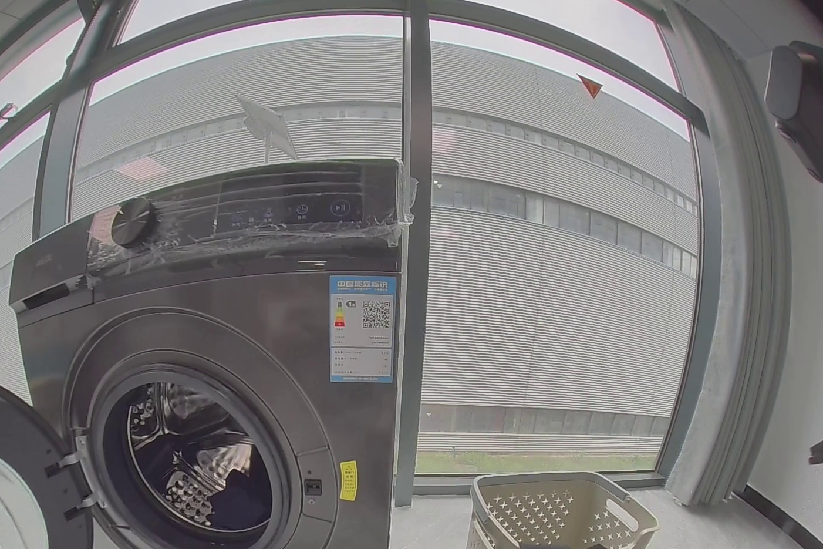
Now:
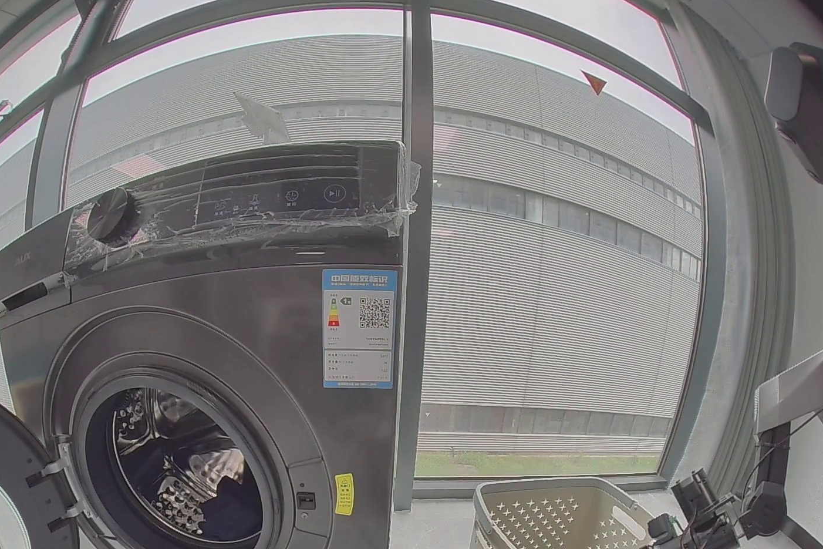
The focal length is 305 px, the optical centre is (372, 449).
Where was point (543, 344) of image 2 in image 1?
[540, 344]
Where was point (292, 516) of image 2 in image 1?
[300, 502]
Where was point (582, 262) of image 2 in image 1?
[578, 263]
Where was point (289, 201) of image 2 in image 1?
[300, 214]
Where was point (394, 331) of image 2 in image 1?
[394, 332]
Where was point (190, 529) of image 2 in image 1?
[199, 521]
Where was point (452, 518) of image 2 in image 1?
[452, 513]
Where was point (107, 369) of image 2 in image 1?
[127, 365]
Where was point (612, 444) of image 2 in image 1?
[609, 441]
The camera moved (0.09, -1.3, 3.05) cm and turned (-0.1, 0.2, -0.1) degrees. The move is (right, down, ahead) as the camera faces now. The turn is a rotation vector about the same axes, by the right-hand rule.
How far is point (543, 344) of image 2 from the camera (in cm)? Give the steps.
In image 1: (540, 344)
Lens distortion: too large to triangulate
Estimated depth ≈ 102.9 cm
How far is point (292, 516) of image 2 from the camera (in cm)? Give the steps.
In image 1: (300, 502)
Lens distortion: small
With the camera's turn undone = (300, 502) rotated by (0.1, -0.2, 0.1) degrees = (299, 501)
Shift in y = 501 - 516 = -15 px
Pixels from centre = 501 - 449 = 52 px
Depth = (focal length · move down - pixels from centre · move ahead) / shift = (305 · (-1.3) - 52 · 3.05) / (-15) = (-396.5 - 158.6) / (-15) = -555.1 / (-15) = 37.0 cm
